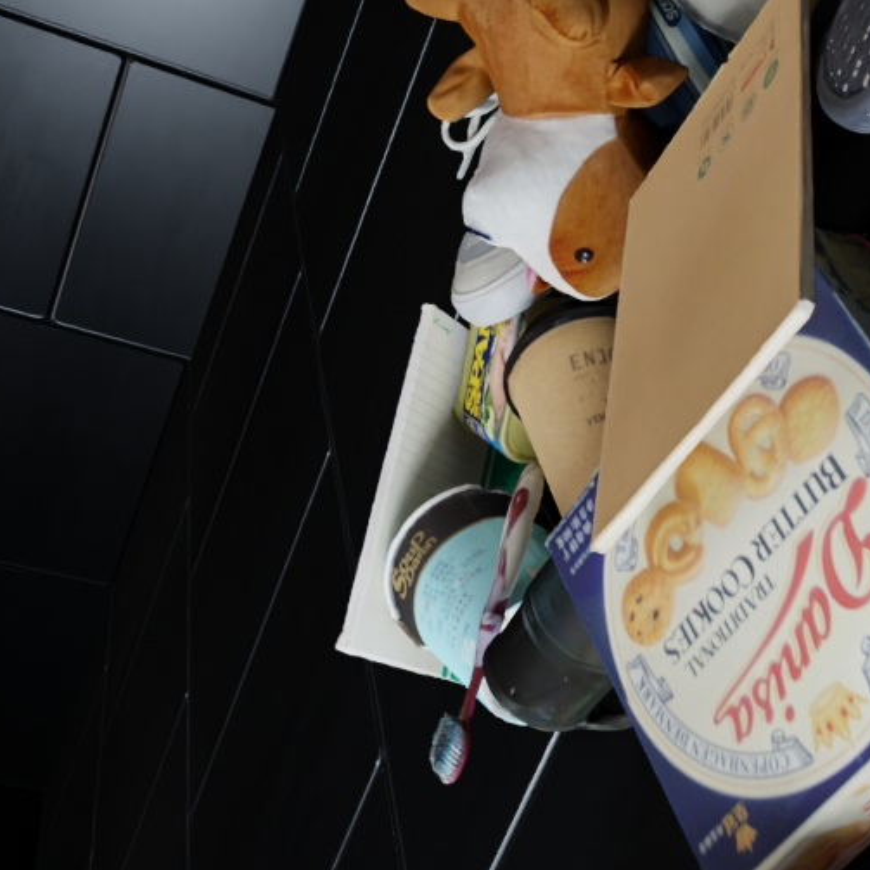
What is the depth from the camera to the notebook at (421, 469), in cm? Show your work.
Edges: (467, 328), (381, 666)
Actual size across the line of sight ≈ 21.5 cm
Apparent size = sqrt((467 - 381)^2 + (666 - 328)^2) = 349 px
Focal length ≈ 1590 px
Distance from the camera = focal length * actual size / apparent size = 1590 * 21.5 / 349 = 98.0 cm
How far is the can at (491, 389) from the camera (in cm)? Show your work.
Edges: (548, 293), (520, 465)
Actual size across the line of sight ≈ 10.2 cm
Apparent size = sqrt((548 - 520)^2 + (465 - 293)^2) = 174 px
Distance from the camera = focal length * actual size / apparent size = 1590 * 10.2 / 174 = 93.2 cm
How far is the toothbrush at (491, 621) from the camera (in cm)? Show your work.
Edges: (532, 463), (439, 781)
Actual size across the line of sight ≈ 16.7 cm
Apparent size = sqrt((532 - 439)^2 + (781 - 463)^2) = 331 px
Distance from the camera = focal length * actual size / apparent size = 1590 * 16.7 / 331 = 80.2 cm
